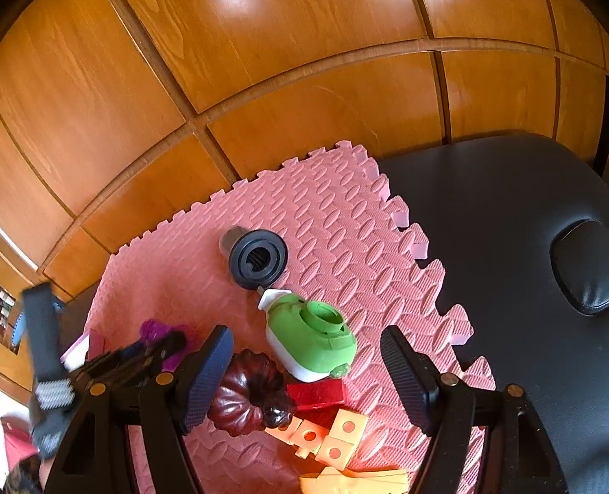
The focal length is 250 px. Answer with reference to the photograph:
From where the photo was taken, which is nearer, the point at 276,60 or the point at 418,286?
the point at 418,286

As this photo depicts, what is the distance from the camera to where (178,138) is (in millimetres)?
340

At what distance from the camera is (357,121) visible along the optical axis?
35.8 centimetres

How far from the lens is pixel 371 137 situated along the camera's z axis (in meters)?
0.380

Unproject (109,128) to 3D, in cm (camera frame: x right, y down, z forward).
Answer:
(-32.7, -20.4, 29.0)

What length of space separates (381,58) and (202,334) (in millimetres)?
435

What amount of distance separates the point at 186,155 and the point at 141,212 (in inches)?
6.51

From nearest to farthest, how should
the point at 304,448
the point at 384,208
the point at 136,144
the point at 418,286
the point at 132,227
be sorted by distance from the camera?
the point at 304,448 < the point at 418,286 < the point at 384,208 < the point at 136,144 < the point at 132,227

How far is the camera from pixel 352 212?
269 mm

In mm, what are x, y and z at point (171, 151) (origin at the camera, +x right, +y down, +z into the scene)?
(-221, -162, 352)

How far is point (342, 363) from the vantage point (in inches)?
5.59

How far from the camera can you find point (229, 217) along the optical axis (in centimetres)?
35.2

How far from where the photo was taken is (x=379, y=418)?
0.135 meters

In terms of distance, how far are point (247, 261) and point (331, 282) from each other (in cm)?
7.9

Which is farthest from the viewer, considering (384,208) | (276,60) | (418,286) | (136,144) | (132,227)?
(132,227)

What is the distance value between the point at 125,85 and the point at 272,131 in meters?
0.260

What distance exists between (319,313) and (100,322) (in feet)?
1.384

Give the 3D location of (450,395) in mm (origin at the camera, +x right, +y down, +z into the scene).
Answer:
(47, 47, 60)

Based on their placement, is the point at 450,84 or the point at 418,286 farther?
the point at 450,84

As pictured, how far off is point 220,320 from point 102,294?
0.351 m

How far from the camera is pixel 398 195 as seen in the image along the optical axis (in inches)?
10.32

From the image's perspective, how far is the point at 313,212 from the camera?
29.2 centimetres

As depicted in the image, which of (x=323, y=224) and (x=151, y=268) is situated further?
(x=151, y=268)
